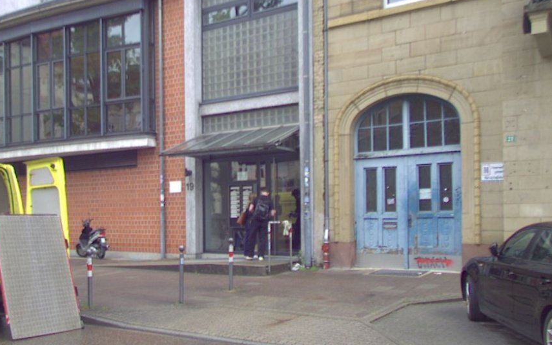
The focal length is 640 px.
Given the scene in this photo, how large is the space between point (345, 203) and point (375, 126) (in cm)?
299

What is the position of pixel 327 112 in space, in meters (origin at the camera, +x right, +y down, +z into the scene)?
(1.09, -1.29, 15.06)

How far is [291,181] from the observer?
703 inches

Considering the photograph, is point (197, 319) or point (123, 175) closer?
point (197, 319)

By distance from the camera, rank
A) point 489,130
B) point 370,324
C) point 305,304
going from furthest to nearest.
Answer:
point 489,130, point 305,304, point 370,324

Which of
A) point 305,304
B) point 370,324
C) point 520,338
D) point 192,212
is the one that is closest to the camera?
point 520,338

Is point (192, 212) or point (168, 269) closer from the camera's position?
point (168, 269)

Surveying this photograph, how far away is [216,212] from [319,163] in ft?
12.9

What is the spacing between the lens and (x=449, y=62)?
13.9m

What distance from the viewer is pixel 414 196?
47.3 ft

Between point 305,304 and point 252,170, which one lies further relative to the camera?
point 252,170

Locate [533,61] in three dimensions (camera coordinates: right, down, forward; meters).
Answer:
(4.53, -1.90, 12.80)

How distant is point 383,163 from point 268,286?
409cm

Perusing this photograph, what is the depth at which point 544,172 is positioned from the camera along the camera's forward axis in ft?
41.3

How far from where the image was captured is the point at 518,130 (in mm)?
12818

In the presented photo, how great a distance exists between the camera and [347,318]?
928 centimetres

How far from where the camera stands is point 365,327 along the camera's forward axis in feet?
28.5

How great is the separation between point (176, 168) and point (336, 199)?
15.4 feet

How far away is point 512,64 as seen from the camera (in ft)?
42.5

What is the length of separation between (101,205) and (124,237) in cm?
129

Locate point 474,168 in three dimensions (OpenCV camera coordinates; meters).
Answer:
(3.80, -0.06, 13.57)

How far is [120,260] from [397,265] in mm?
7757

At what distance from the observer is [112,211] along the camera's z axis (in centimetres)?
1836
